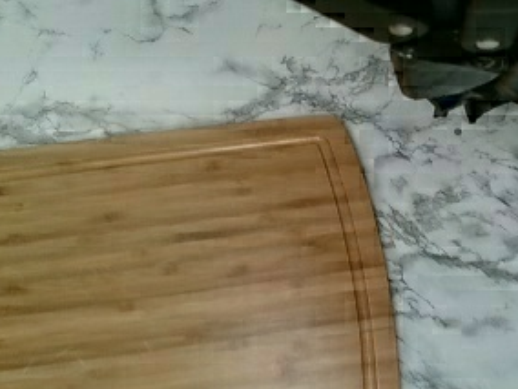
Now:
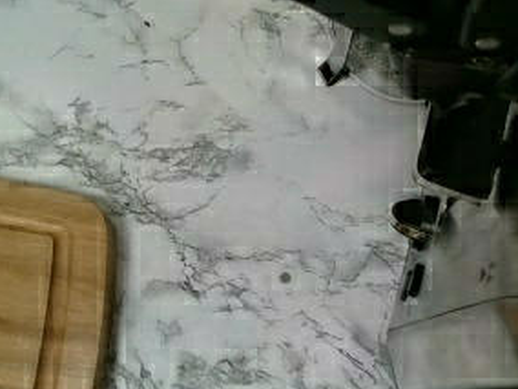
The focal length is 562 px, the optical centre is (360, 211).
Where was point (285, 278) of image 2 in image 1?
[458, 132]
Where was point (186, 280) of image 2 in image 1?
[397, 151]
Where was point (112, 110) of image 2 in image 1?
[309, 57]
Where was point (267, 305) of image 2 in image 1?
[452, 152]
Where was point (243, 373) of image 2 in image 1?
[453, 196]
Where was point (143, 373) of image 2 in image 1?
[394, 212]
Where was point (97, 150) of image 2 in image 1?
[311, 87]
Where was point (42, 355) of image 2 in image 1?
[340, 212]
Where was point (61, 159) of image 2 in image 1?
[292, 99]
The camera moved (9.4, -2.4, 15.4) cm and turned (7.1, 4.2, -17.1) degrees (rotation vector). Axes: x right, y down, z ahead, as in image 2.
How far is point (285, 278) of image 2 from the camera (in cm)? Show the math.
In image 1: (458, 132)
Lens distortion: small
Corrected for the turn = (458, 132) rotated by (-7.1, -4.2, 17.1) degrees = (424, 227)
Shift in x = 424 - 285 = 139 px
Pixels from centre = 424 - 360 = 64 px
Depth = (focal length × move right - pixels from centre × move ahead) / shift = (562 × 9.4 - 64 × 15.4) / 139 = (5282.8 - 985.6) / 139 = 4297.2 / 139 = 30.9 cm
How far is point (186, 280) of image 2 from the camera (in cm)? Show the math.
In image 1: (397, 151)
Lens distortion: small
Corrected for the turn = (397, 151) rotated by (-7.1, -4.2, 17.1) degrees = (362, 227)
Shift in x = 362 - 186 = 176 px
Pixels from centre = 362 - 360 = 2 px
Depth = (focal length × move right - pixels from centre × move ahead) / shift = (562 × 9.4 - 2 × 15.4) / 176 = (5282.8 - 30.8) / 176 = 5252 / 176 = 29.8 cm
